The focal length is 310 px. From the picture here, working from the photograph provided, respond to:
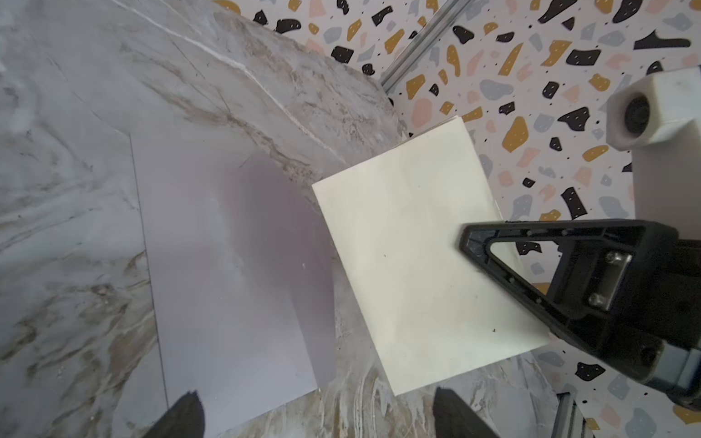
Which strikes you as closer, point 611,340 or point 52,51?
point 611,340

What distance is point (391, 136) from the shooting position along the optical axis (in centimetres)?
62.3

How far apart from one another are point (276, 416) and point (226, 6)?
20.46 inches

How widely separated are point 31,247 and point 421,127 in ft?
2.392

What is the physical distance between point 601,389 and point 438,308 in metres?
0.621

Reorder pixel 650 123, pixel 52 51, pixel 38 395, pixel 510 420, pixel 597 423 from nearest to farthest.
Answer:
1. pixel 38 395
2. pixel 650 123
3. pixel 52 51
4. pixel 510 420
5. pixel 597 423

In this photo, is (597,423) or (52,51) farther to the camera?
(597,423)

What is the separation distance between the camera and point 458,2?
2.216ft

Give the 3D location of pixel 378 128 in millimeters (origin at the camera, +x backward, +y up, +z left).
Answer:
(-603, 159, -51)

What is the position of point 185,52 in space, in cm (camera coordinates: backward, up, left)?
(-32.8, 17.0, 18.2)

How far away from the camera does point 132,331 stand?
0.558 ft

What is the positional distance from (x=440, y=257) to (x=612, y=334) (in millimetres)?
83

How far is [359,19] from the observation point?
23.83 inches

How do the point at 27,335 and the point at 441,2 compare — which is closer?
the point at 27,335

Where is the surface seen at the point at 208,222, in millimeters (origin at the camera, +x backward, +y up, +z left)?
(-244, -3, 119)

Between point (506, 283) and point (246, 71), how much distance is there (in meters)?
0.373

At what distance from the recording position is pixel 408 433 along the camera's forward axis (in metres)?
0.285

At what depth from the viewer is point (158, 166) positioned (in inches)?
9.33

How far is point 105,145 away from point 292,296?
7.21 inches

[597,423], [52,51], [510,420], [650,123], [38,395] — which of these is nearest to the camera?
[38,395]

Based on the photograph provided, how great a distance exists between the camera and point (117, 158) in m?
0.216

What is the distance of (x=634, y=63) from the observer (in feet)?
1.823

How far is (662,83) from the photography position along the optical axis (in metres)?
0.167
